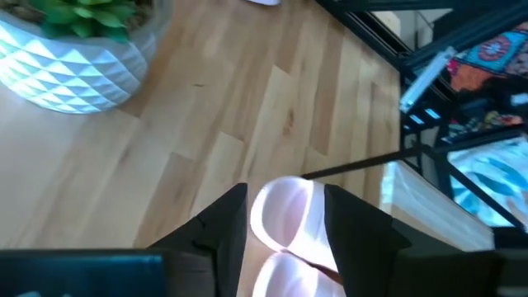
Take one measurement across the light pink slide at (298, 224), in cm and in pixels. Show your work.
Real span ≈ 9.1 cm
Edge pixels: (289, 252), (314, 182)
Span in the image = √((314 − 289)² + (252 − 182)²) = 74 px
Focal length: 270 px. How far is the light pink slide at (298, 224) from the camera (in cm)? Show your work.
Distance = focal length × real span ÷ span in the image = 270 × 9.1 ÷ 74 = 33.2 cm
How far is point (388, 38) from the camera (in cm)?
60.0
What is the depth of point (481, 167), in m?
1.95
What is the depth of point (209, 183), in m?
0.31
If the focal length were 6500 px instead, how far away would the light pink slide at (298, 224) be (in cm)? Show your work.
Distance = focal length × real span ÷ span in the image = 6500 × 9.1 ÷ 74 = 799.3 cm
